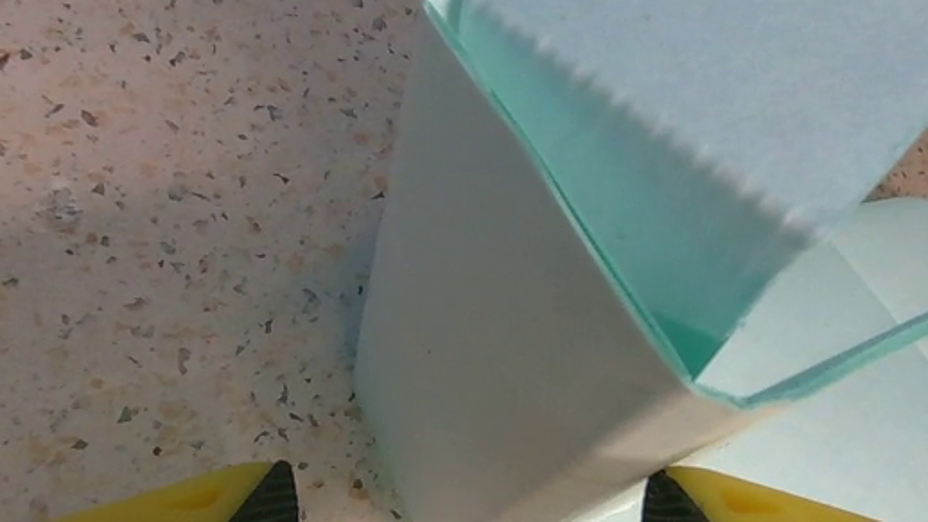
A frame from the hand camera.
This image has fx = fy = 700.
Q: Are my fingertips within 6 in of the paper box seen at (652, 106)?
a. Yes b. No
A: a
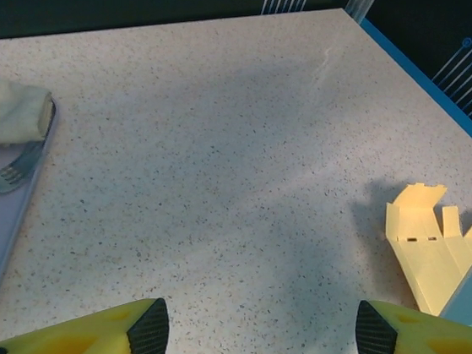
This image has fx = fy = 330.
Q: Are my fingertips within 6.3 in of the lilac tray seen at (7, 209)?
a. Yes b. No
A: b
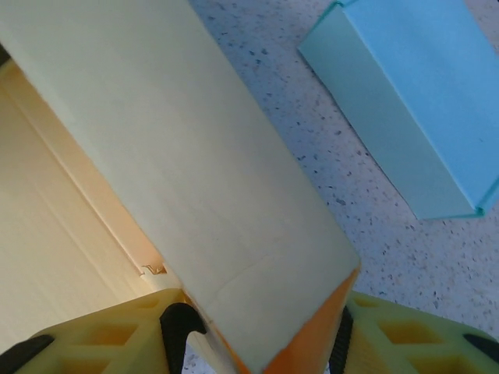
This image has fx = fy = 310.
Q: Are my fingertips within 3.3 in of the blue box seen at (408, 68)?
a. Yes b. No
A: b
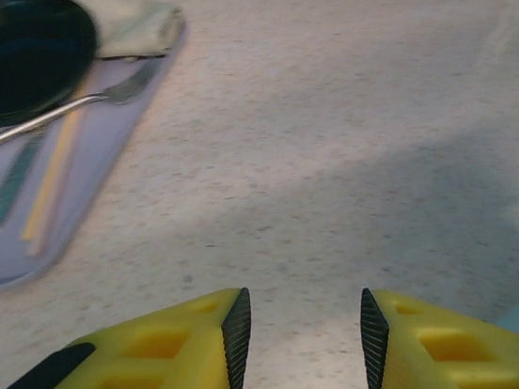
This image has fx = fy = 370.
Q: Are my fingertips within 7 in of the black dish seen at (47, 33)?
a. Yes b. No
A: b
